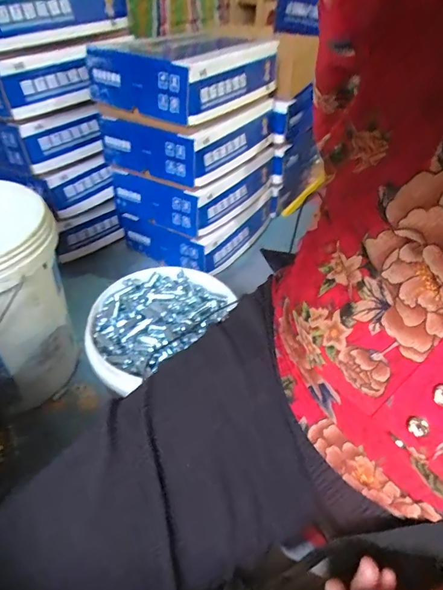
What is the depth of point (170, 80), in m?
0.910
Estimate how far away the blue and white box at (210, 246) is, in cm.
123.8
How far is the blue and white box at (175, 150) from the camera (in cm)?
106.5
